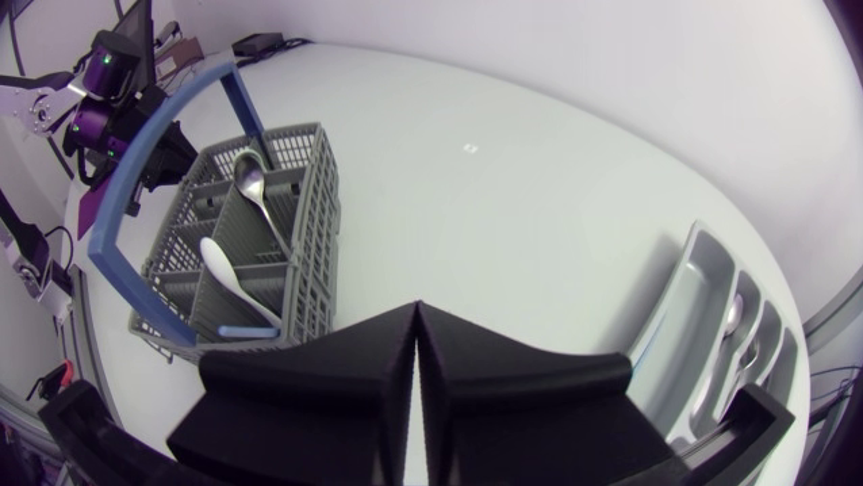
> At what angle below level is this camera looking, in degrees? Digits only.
54
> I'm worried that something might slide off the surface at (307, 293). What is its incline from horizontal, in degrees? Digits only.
87
